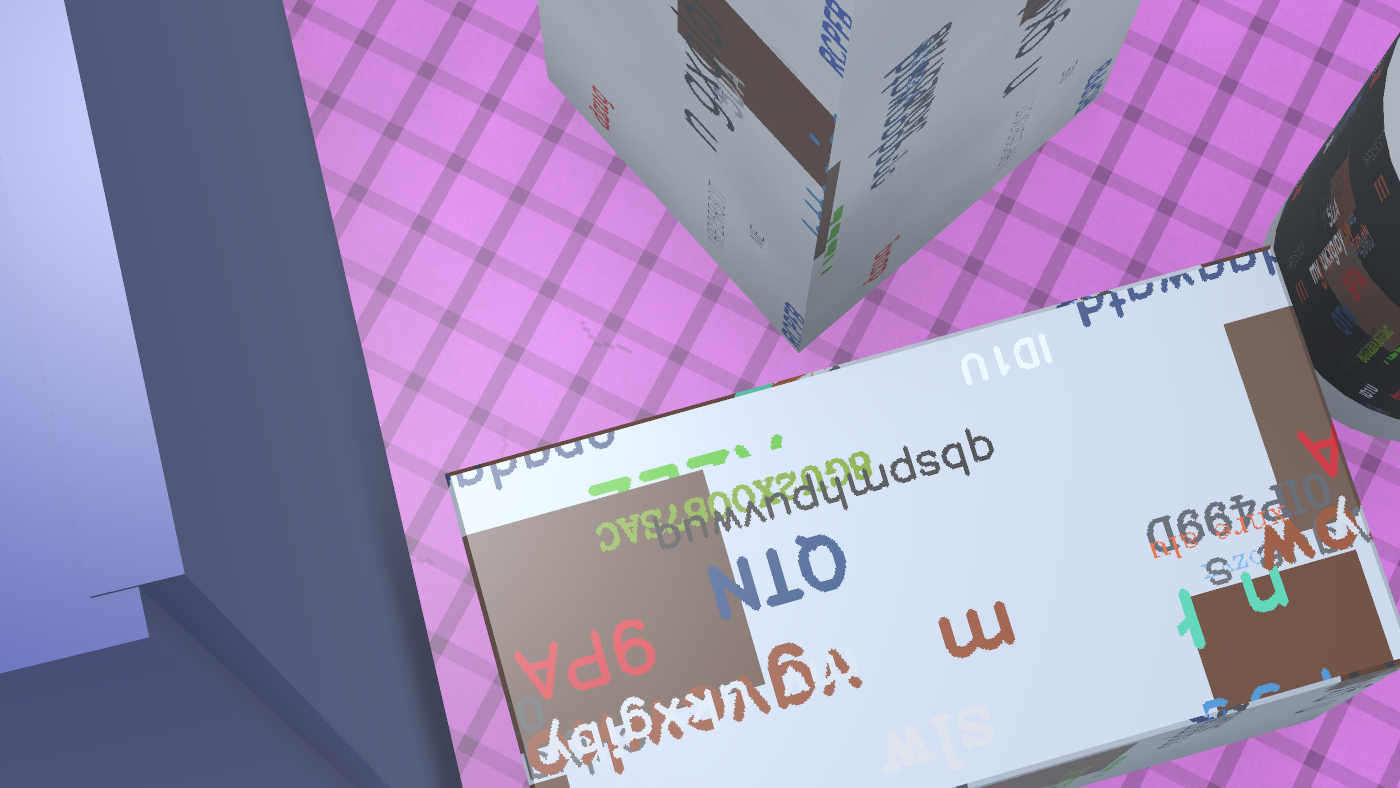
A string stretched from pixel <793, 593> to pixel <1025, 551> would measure 0.035 m.
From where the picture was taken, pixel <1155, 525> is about 0.434 m away.
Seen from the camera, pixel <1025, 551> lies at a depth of 0.433 m.
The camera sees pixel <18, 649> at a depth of 0.193 m.
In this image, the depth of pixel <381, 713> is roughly 0.345 m.
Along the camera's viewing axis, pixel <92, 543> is 0.194 m out.
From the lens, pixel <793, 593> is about 0.431 m away.
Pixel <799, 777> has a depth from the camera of 0.425 m.
